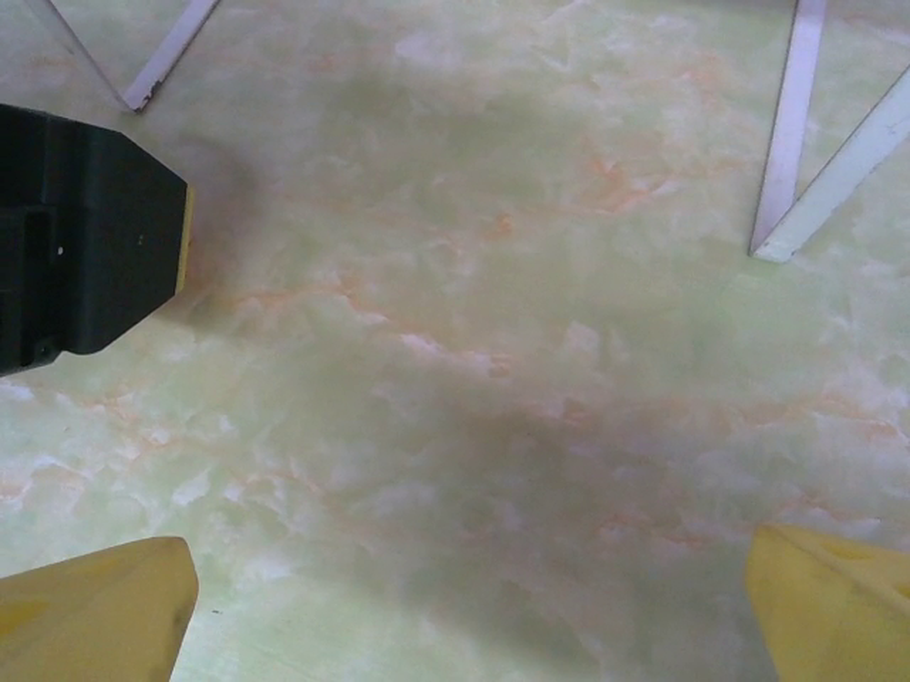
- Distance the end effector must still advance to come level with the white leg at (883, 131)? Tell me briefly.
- 8.3 cm ahead.
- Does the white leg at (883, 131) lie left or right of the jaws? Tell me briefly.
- From what I can see, right.
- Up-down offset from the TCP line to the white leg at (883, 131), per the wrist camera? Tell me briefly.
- It's 6.2 cm up.
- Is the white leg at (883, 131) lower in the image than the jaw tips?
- No.
